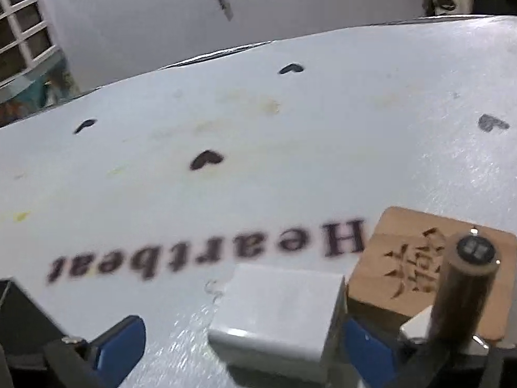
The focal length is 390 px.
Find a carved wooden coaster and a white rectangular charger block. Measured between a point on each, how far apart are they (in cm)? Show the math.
Carved wooden coaster: at (398, 249), depth ≈ 17.3 cm
White rectangular charger block: at (277, 325), depth ≈ 15.4 cm
Difference in the image plane ≈ 6.5 cm
Depth difference = 17.3 − 15.4 = 1.9 cm
Straight-line distance = √(difference in the image plane² + depth difference²) = √(6.5² + 1.9²) = 6.8 cm
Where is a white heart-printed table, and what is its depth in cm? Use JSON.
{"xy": [398, 133], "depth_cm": 27.1}
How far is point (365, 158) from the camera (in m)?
0.26
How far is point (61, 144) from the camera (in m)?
0.42
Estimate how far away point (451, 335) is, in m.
0.09
